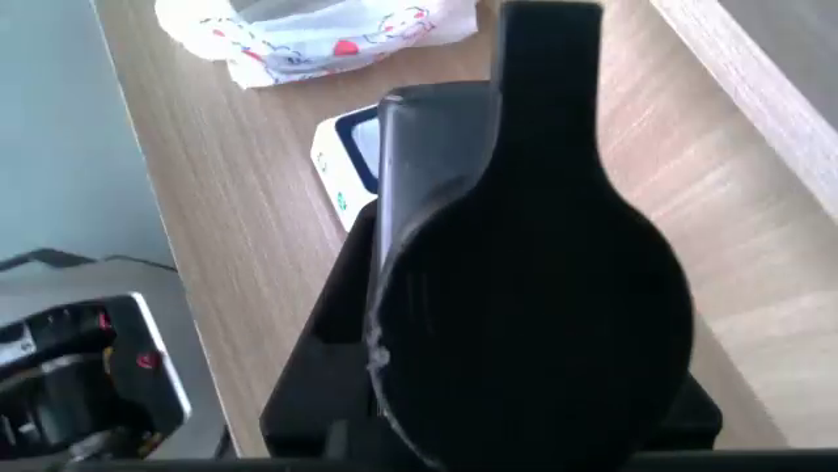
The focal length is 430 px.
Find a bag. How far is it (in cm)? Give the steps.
Position in the image: (327, 37)
Edges: (182, 43), (440, 43)
Span in the image = 440 - 182 = 258 px
Real span ≈ 27.7 cm
Distance = focal length * real span / span in the image = 430 * 27.7 / 258 = 46.2 cm
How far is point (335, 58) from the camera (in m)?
0.44
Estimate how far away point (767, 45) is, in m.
0.23
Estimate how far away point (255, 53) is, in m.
0.41
